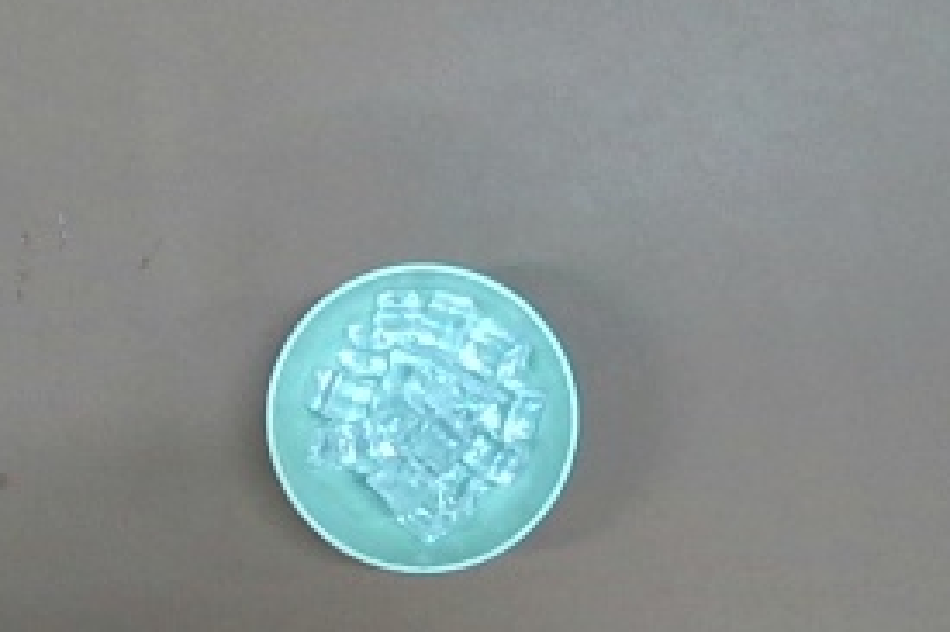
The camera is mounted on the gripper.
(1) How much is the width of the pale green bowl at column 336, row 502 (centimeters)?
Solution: About 13.4 centimeters
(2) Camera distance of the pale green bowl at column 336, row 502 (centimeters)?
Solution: About 59.5 centimeters
